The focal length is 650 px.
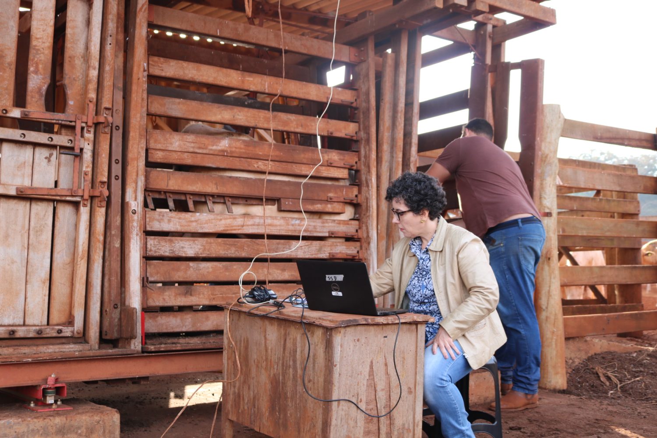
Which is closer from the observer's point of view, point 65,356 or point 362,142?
point 65,356

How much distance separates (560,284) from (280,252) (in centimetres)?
309

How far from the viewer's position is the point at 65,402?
4426 millimetres

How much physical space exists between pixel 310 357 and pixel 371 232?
277 centimetres

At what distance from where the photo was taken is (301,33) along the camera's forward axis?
8.20m

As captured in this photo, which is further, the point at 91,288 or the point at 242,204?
the point at 242,204

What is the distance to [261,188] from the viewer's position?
5449 millimetres

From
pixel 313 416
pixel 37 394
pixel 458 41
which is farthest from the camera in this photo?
pixel 458 41

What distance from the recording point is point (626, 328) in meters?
7.54

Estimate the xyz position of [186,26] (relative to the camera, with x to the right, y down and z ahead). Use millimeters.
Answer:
(-1142, -1547, 5258)

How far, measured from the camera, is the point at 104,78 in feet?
15.4

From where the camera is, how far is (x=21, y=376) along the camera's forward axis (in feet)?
13.6

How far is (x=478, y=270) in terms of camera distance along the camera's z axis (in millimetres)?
3729

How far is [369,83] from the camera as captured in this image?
6.13m

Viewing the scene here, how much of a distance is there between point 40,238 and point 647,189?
700cm

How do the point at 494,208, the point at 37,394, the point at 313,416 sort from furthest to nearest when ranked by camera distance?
the point at 494,208 → the point at 37,394 → the point at 313,416

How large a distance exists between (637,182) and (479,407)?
3951 mm

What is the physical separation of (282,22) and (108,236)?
3768mm

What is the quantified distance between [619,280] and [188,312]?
204 inches

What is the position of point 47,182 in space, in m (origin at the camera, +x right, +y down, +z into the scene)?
(-1.93, -0.25, 4.48)

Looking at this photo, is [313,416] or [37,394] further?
[37,394]

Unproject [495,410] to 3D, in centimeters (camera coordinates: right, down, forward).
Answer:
(106, 121, 414)

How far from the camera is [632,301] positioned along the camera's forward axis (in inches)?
318
